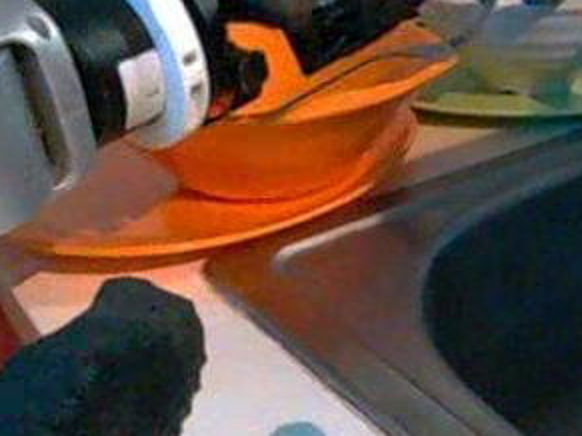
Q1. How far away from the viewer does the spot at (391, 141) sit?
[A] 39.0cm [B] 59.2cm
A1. A

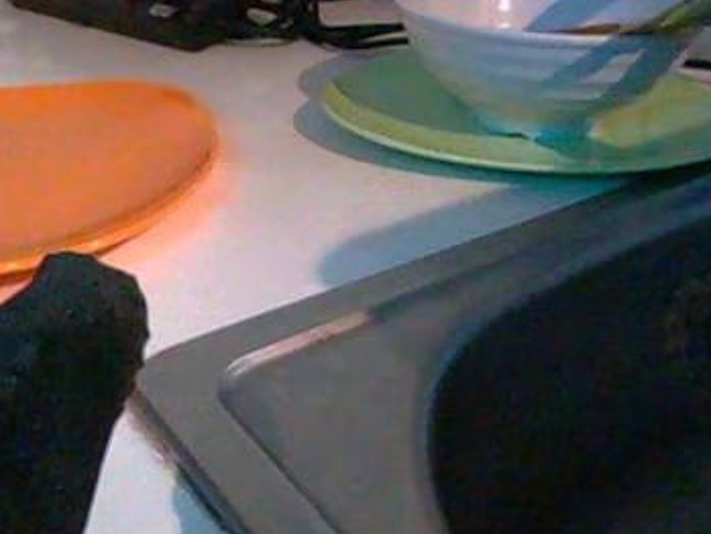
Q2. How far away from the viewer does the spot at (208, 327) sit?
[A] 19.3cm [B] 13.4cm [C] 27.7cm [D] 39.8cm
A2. C

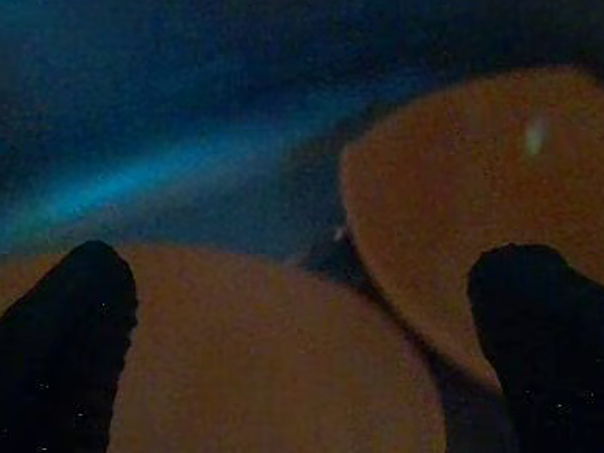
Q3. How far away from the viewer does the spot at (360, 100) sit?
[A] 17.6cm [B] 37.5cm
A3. B

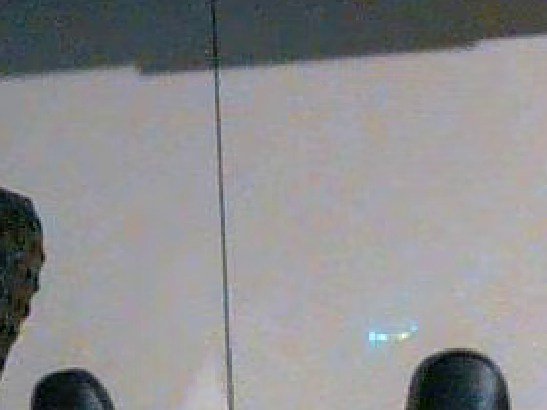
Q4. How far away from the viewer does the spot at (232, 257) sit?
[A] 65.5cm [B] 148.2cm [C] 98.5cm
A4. A

